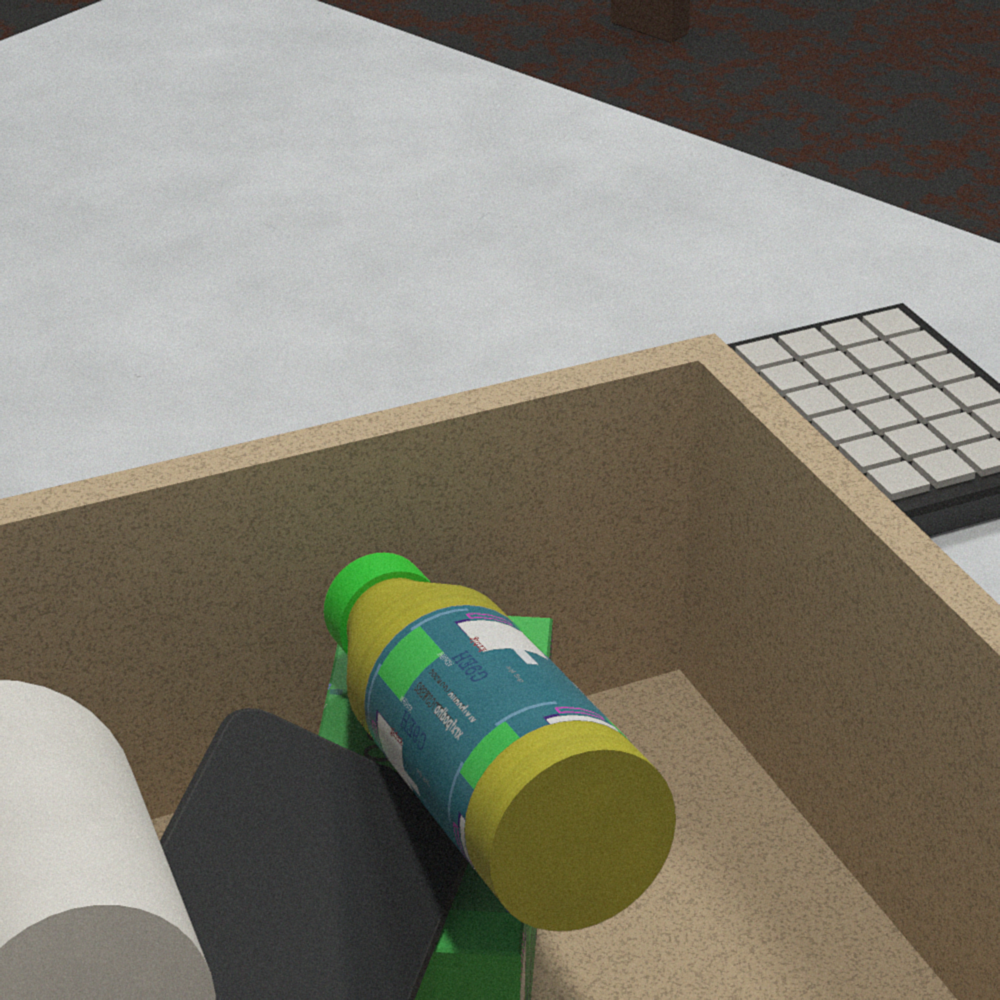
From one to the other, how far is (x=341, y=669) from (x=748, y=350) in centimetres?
31.4

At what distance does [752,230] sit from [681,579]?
1.043 ft

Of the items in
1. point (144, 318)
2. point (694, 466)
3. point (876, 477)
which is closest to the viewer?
point (694, 466)

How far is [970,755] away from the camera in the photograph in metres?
0.655

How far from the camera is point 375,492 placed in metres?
0.723

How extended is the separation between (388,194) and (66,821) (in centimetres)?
58.8

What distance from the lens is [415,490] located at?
729mm

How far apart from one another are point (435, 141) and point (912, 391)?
0.304 meters

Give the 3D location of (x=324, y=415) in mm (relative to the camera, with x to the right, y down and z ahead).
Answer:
(-66, -32, 948)

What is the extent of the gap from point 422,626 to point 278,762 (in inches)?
1.94

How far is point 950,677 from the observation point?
0.656m

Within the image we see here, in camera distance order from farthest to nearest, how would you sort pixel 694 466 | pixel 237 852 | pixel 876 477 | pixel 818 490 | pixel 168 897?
1. pixel 876 477
2. pixel 694 466
3. pixel 818 490
4. pixel 237 852
5. pixel 168 897

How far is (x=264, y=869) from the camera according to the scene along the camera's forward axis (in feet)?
1.969

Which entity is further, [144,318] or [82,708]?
[144,318]

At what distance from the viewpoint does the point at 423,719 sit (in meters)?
0.600

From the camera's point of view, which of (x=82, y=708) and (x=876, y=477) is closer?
(x=82, y=708)

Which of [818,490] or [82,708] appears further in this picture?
[818,490]

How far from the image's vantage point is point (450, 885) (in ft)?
2.018

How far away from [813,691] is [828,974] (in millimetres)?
82

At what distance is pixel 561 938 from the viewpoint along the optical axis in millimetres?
711

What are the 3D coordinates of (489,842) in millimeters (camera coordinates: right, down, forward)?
(-2, 77, 562)

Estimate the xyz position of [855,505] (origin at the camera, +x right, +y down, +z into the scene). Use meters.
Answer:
(0.097, 0.002, 0.686)

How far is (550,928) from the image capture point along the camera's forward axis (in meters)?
0.576
